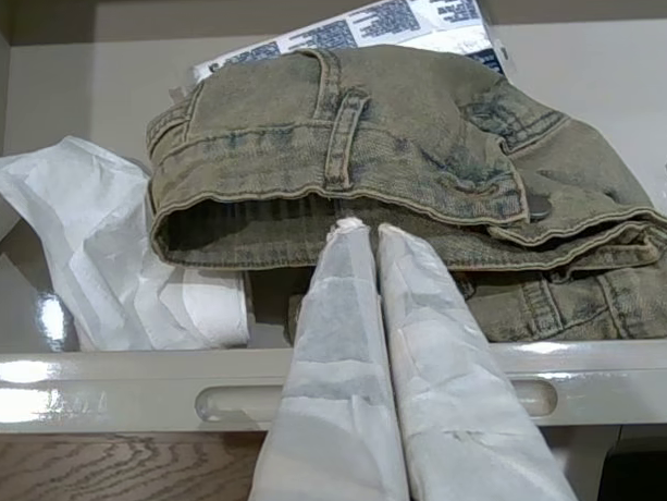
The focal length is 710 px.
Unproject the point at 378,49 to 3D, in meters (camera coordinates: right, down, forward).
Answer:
(0.024, -0.107, 0.386)

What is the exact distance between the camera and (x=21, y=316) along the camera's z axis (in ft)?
1.544

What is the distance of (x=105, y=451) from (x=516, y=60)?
25.06 inches

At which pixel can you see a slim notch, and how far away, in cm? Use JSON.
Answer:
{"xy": [222, 401], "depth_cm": 25.9}

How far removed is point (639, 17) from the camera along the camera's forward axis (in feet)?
1.688

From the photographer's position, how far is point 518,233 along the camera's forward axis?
31.1cm

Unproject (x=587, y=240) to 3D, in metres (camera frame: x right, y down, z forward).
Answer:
(0.112, -0.004, 0.316)

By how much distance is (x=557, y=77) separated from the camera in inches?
19.85

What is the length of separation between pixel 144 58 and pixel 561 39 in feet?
0.976

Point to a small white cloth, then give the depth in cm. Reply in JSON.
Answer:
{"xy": [102, 233], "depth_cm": 39.5}

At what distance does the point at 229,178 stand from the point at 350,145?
0.061m

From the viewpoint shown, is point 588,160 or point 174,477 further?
point 174,477

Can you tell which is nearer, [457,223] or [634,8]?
[457,223]

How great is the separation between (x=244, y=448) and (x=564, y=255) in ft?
1.984

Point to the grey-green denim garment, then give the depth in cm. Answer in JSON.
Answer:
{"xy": [395, 169], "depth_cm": 32.1}

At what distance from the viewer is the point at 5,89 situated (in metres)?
0.508

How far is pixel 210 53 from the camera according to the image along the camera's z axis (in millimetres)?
514

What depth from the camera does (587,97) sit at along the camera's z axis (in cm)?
50.0

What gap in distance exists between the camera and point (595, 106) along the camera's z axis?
498 millimetres

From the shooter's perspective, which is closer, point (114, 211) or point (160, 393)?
point (160, 393)
